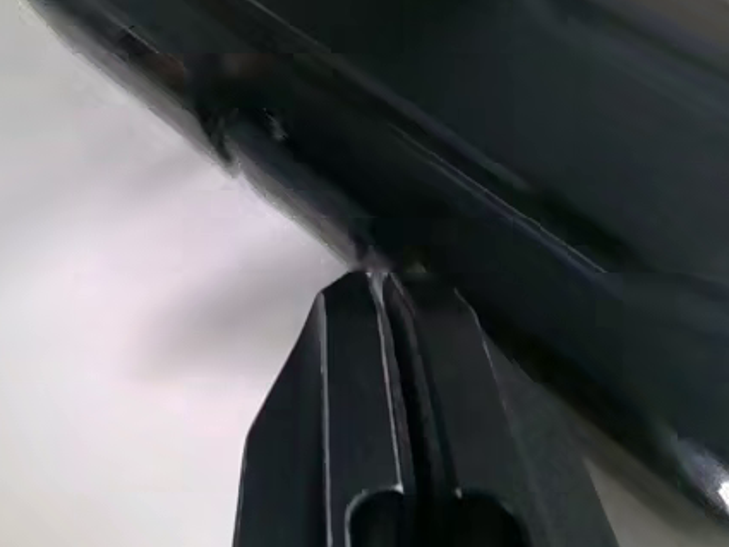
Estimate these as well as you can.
**What distance separates the spot at (306, 213) from the camera?**
Estimated at 4.1 inches.

**Depth to the spot at (481, 115), please.**
It's roughly 3.8 inches from the lens.

**Where along the depth axis is the spot at (717, 36), counting from the camera?**
Maybe 4.0 inches.

